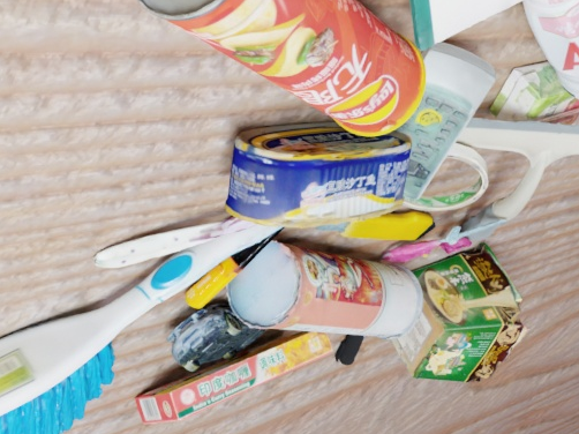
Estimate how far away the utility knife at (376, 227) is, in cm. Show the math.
Edges: (317, 228), (433, 228)
True span parallel to the image plane ≈ 10.1 cm
Span in pixels = 433 − 317 = 116 px
Focal length ≈ 1060 px
Distance from the camera = focal length × true span / span in pixels = 1060 × 10.1 / 116 = 92.3 cm
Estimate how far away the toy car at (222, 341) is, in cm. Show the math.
Edges: (176, 363), (243, 322)
True span parallel to the image plane ≈ 6.5 cm
Span in pixels = √((243 − 176)² + (363 − 322)²) = 79 px
Distance from the camera = focal length × true span / span in pixels = 1060 × 6.5 / 79 = 87.2 cm
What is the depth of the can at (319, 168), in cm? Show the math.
Edges: (231, 163), (405, 185)
True span parallel to the image plane ≈ 11.9 cm
Span in pixels = √((405 − 231)² + (185 − 163)²) = 175 px
Distance from the camera = focal length × true span / span in pixels = 1060 × 11.9 / 175 = 72.1 cm
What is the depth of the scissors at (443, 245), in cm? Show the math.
Edges: (386, 261), (505, 221)
True span parallel to the image plane ≈ 11.8 cm
Span in pixels = √((505 − 386)² + (261 − 221)²) = 126 px
Distance from the camera = focal length × true span / span in pixels = 1060 × 11.8 / 126 = 99.3 cm
